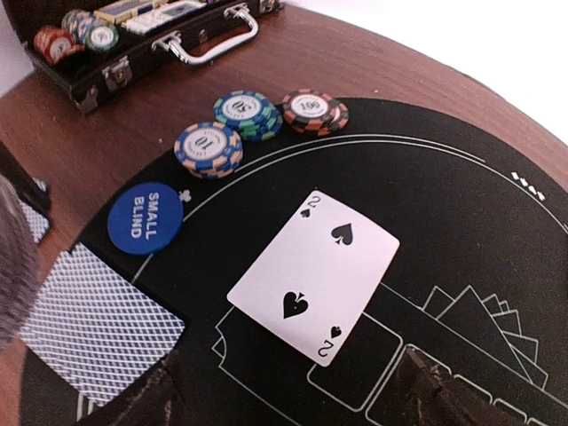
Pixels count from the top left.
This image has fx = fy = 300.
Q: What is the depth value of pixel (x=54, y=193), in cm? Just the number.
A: 17.4
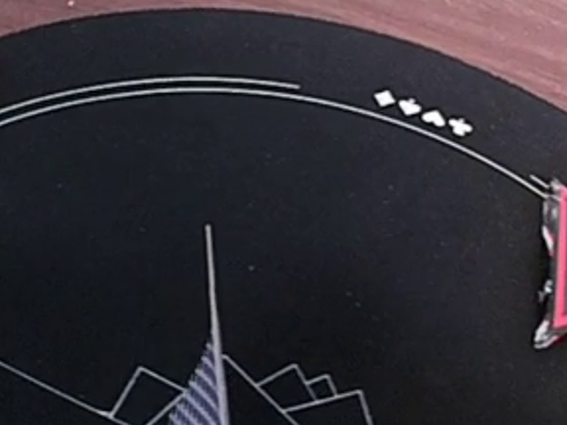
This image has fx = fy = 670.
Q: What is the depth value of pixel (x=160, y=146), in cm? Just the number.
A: 24.1
